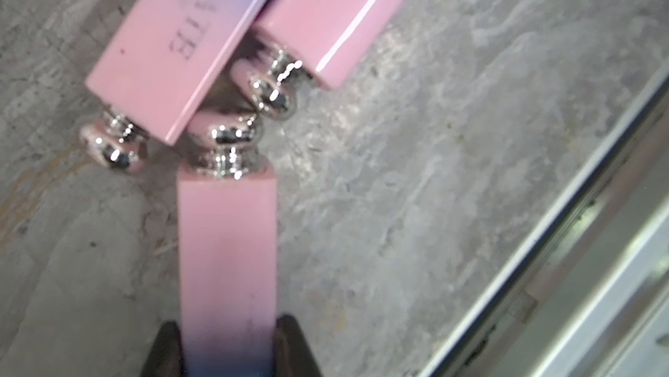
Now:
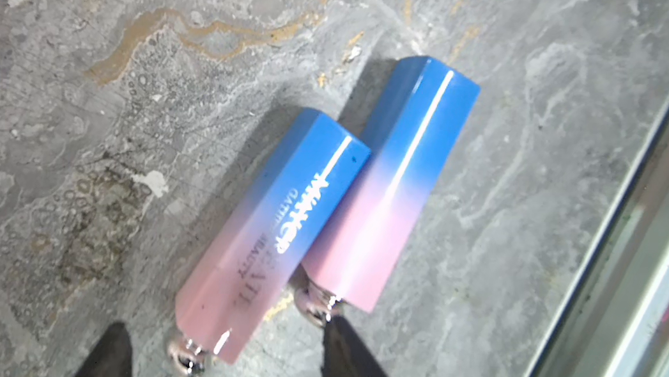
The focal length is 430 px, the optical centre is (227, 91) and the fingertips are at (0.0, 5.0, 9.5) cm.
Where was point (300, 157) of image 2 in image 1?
out of view
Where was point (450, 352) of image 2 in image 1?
[425, 207]
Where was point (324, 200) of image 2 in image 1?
out of view
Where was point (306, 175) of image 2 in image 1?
out of view
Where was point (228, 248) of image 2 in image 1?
out of view
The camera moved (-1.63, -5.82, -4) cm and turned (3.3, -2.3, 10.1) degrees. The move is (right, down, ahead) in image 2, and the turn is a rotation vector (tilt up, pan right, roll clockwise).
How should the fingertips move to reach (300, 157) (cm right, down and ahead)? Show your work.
In image 1: out of view, so can't triangulate
Depth ≈ 11.8 cm
Right of the camera = (x − centre x) × depth / focal length = (300 − 227) × 11.8 / 430 = 2.0 cm
Down from the camera = (y − centre y) × depth / focal length = (157 − 91) × 11.8 / 430 = 1.8 cm
From the fingertips = (right, down, depth) − fingertips = (2.0, 1.8, 11.8) − (0.0, 5.0, 9.5) = (2.0, -3.2, 2.3) cm
Between the fingers? no
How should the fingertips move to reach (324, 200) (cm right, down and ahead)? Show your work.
In image 1: out of view, so can't triangulate
Depth ≈ 11.9 cm
Right of the camera ≈ 2.7 cm
Down from the camera ≈ 2.8 cm
From the fingertips = (right, down, depth) − fingertips = (2.7, 2.8, 11.9) − (0.0, 5.0, 9.5) = (2.7, -2.2, 2.4) cm
Between the fingers? no
